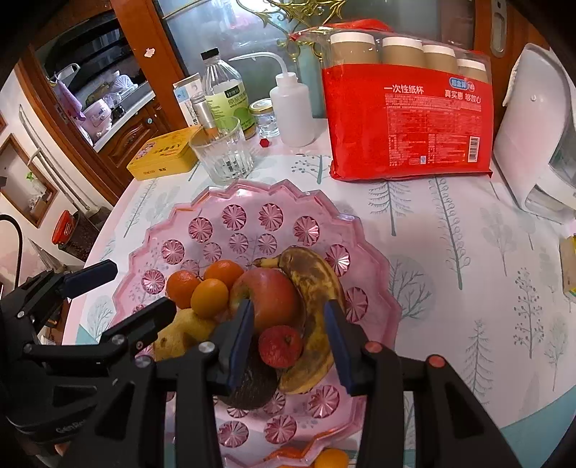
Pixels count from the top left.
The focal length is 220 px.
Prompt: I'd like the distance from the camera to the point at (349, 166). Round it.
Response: 26 centimeters

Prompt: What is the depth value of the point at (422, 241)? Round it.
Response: 23 centimeters

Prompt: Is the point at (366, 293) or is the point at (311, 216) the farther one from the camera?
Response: the point at (311, 216)

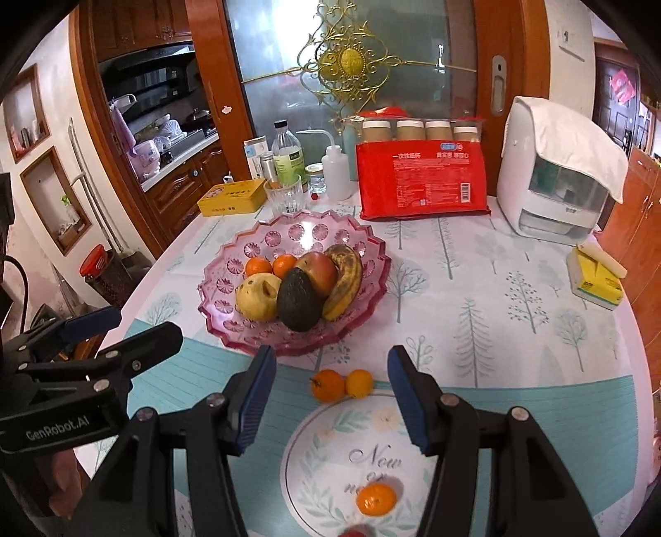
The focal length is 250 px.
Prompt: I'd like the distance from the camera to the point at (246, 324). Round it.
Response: 34 centimeters

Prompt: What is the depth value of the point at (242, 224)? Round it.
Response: 57 centimeters

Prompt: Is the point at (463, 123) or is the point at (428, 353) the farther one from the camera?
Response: the point at (463, 123)

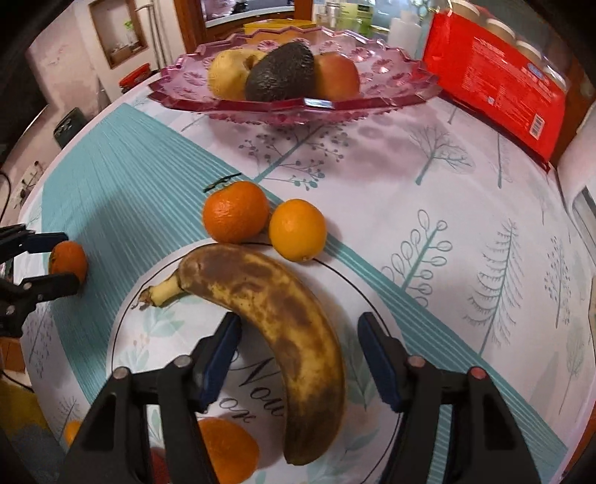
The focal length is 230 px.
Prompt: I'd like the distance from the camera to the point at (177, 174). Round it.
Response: 17 centimeters

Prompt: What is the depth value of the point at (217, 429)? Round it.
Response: 8 centimeters

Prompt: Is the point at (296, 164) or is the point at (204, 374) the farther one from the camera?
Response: the point at (296, 164)

